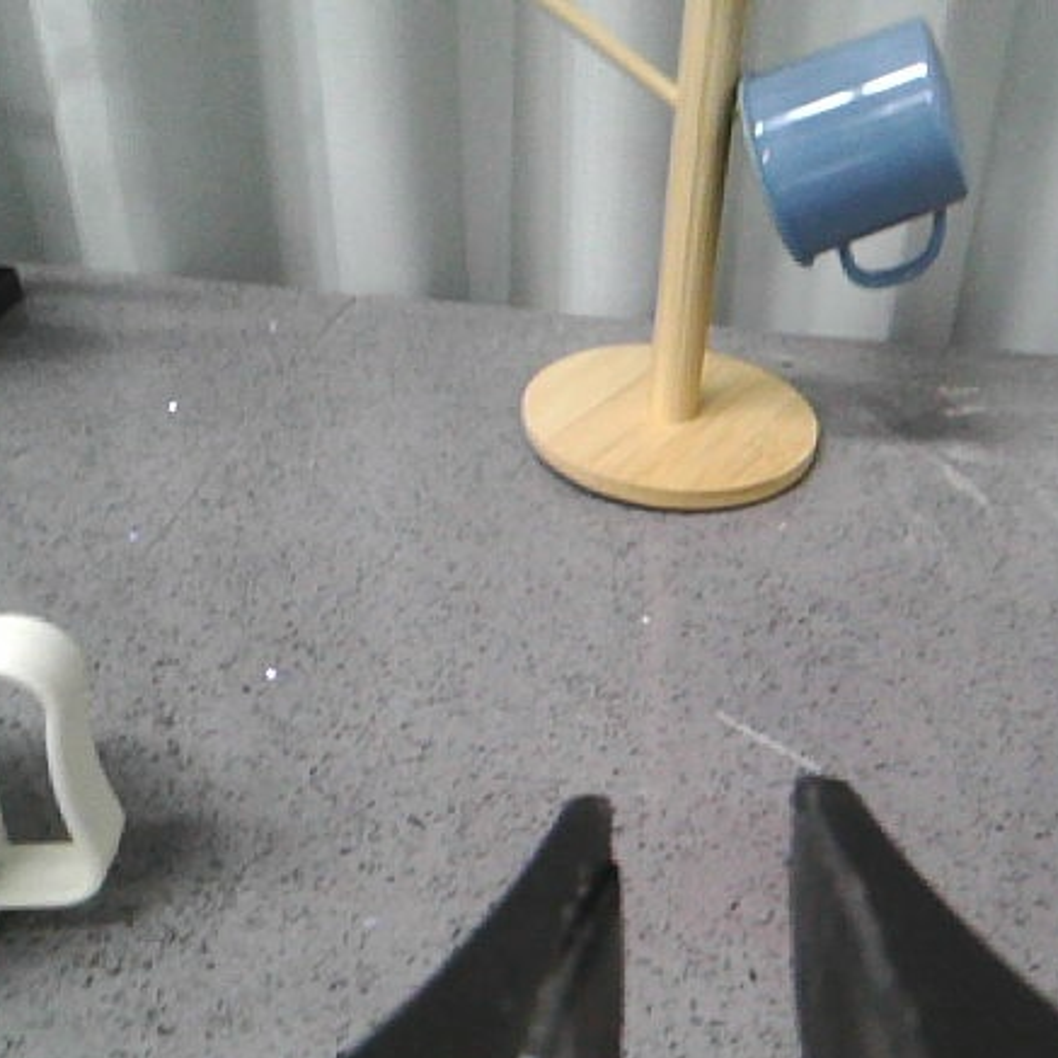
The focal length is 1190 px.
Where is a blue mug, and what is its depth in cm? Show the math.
Position in the image: (851, 146)
Edges: (765, 201), (957, 133)
Apparent size = √((957 - 765)² + (201 - 133)²) = 204 px
Physical size ≈ 6.8 cm
Distance from the camera = focal length × physical size / apparent size = 1190 × 6.8 / 204 = 39.7 cm
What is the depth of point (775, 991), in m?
0.29
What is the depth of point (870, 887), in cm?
9.1
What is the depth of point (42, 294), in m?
0.59
